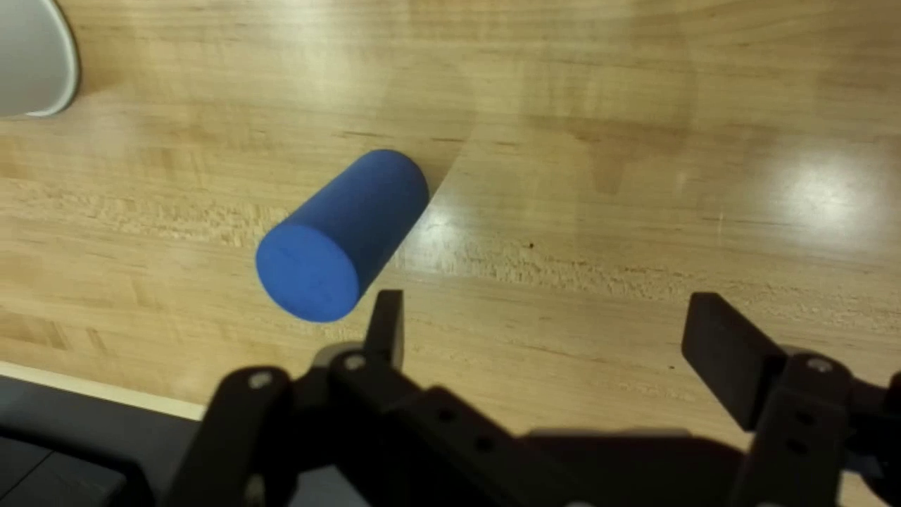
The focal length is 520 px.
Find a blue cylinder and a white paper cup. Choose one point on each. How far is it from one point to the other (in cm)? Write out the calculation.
Blue cylinder: at (326, 251), depth: about 15.9 cm
White paper cup: at (39, 57), depth: about 23.0 cm
Gap across the image: about 16.9 cm
Depth gap = 23.0 - 15.9 = 7.1 cm
Straight-line distance = sqrt(gap across the image^2 + depth gap^2) = sqrt(16.9^2 + 7.1^2) = 18.3 cm
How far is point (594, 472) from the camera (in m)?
0.084
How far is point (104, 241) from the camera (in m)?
0.297
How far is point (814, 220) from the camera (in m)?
0.188
